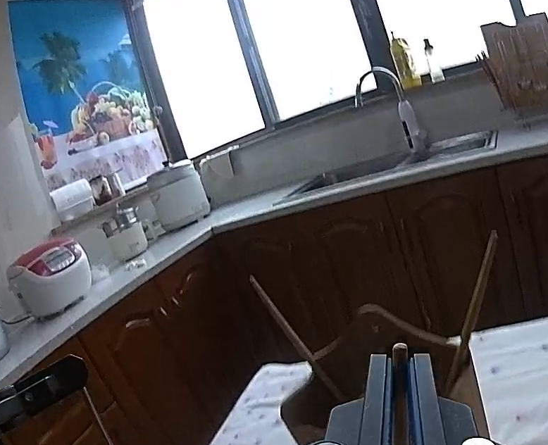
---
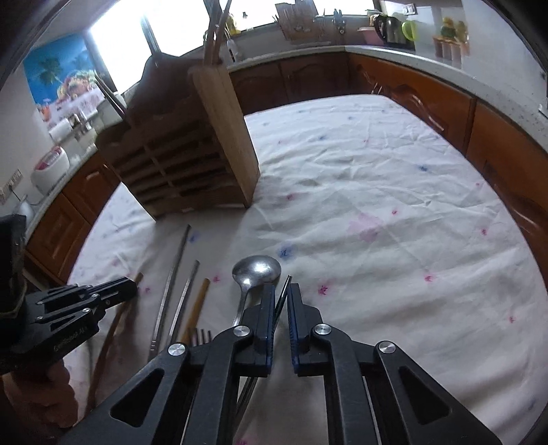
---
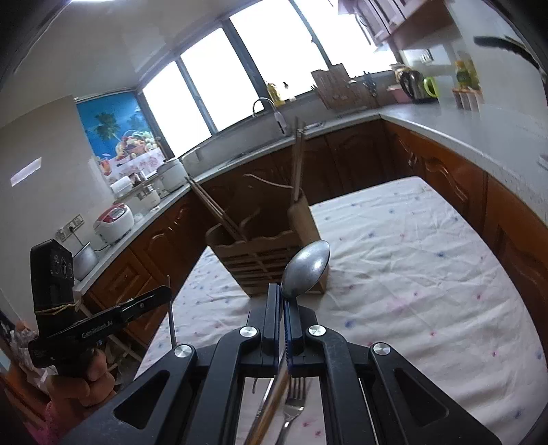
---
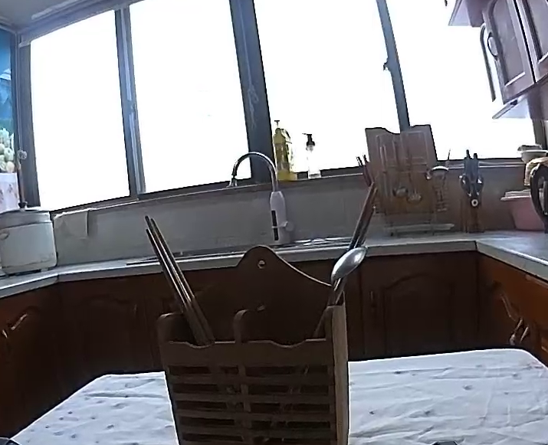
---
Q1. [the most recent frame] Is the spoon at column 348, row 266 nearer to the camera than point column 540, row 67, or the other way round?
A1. spoon at column 348, row 266

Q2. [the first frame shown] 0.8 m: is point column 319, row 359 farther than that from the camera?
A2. no

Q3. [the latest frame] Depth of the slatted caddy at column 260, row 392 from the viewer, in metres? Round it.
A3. 0.3

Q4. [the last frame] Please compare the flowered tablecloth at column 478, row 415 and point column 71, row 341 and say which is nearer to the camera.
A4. flowered tablecloth at column 478, row 415

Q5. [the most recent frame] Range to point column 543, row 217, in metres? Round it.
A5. 1.3

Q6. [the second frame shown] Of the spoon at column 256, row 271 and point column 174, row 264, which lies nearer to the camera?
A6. spoon at column 256, row 271

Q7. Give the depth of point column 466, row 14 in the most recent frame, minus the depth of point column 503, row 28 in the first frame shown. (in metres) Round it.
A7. 0.3

